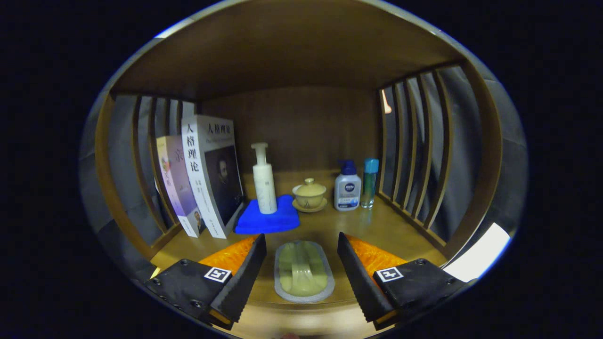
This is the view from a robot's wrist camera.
Assess if the saucer located at (310,210) is at a larger distance from the camera than the grey-rimmed holder located at (304,277).
(1) Yes
(2) No
(1)
Give the depth of the slim teal-capped bottle located at (370,183) relative to the camera.
(1) 21.7 inches
(2) 8.5 inches
(3) 34.7 inches
(4) 13.5 inches
(4)
Give me the range from the camera to the white pump bottle located at (264,181).
(1) 12.5 inches
(2) 26.9 inches
(1)
